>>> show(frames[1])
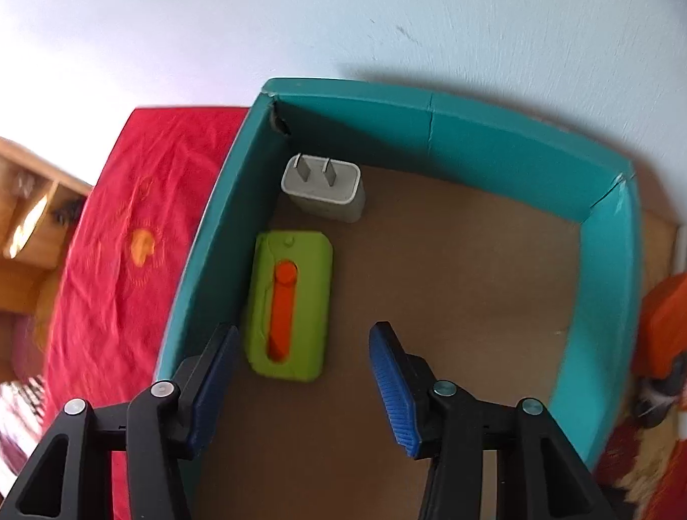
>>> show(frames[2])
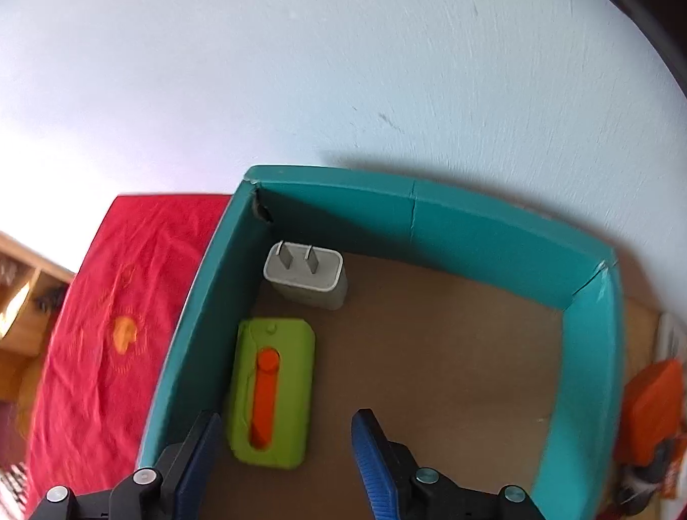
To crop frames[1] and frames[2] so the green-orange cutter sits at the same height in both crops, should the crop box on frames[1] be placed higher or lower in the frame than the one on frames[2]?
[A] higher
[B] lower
[A] higher
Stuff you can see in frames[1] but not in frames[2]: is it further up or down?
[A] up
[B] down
[B] down
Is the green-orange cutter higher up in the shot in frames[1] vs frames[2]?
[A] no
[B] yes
[B] yes
